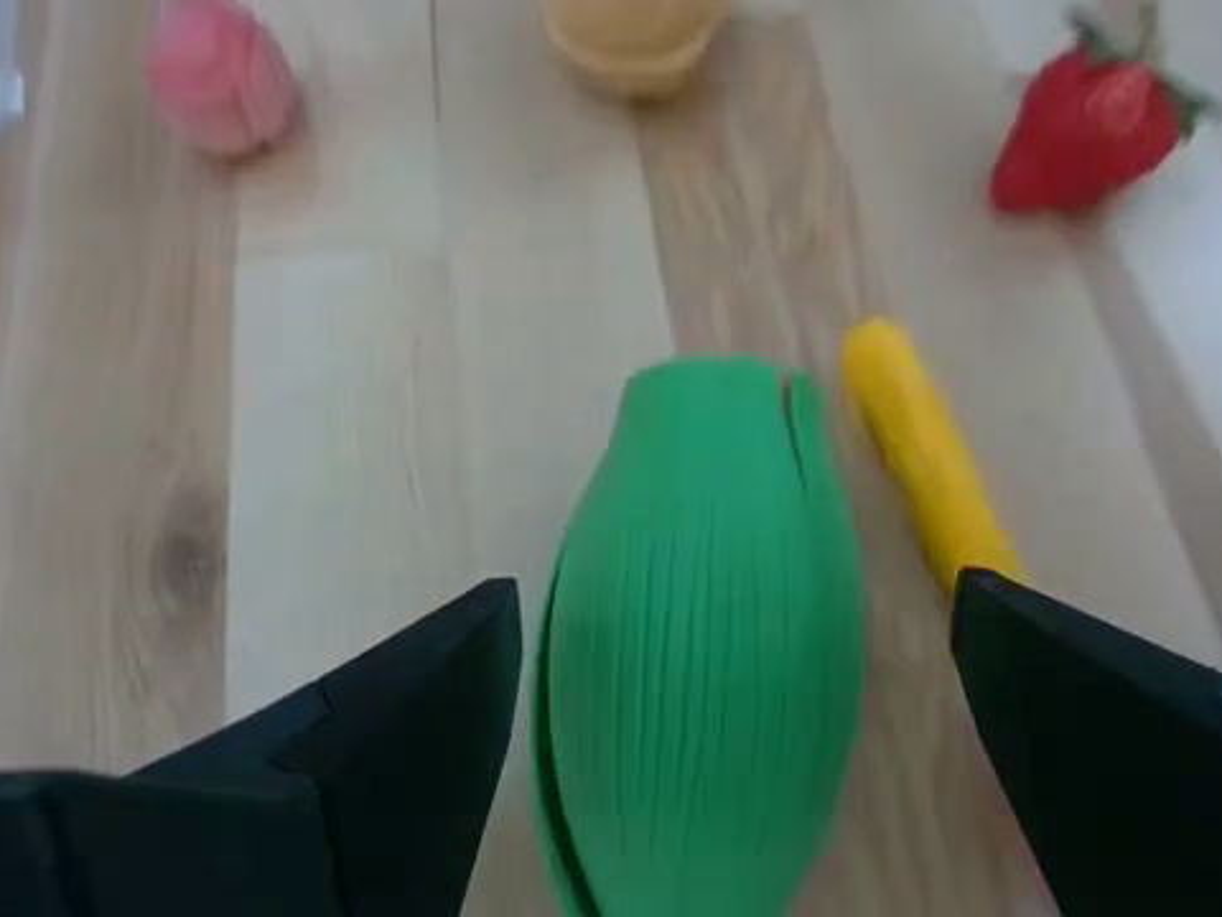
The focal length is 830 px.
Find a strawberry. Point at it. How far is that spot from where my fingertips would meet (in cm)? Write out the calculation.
Where the fingertips would meet: at (733, 612), depth ~ 11.0 cm
Strawberry: at (1080, 133), depth ~ 16.4 cm
Ahead = object depth - fingertip depth = 16.4 - 11.0 = 5.4 cm
Right of the fingertips ~ 7.5 cm
Down from the fingertips ~ -8.6 cm
Total distance = sqrt(ahead**2 + right**2 + down**2) = sqrt(5.4**2 + 7.5**2 + (-8.6)**2) = 12.6 cm
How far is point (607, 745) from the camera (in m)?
0.107
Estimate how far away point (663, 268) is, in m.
0.174
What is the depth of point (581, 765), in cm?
11.0
